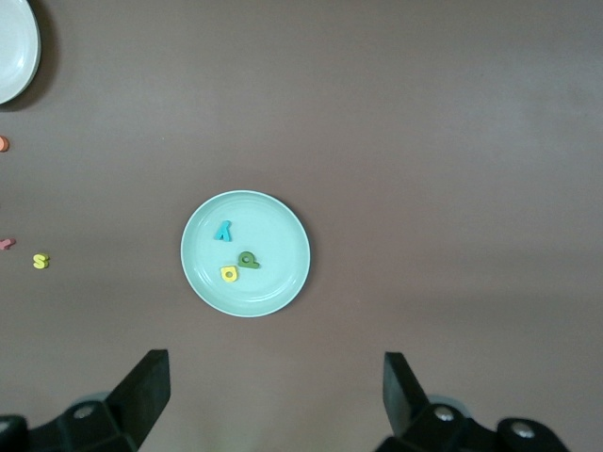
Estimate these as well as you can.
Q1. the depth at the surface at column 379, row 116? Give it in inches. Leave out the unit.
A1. 20.8

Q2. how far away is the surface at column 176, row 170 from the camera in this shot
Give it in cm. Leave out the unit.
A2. 56.3

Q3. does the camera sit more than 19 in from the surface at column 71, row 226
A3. yes

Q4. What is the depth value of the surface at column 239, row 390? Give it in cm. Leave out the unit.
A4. 62.5

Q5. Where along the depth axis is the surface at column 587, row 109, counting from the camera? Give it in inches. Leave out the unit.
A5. 19.9

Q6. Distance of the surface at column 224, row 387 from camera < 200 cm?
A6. yes

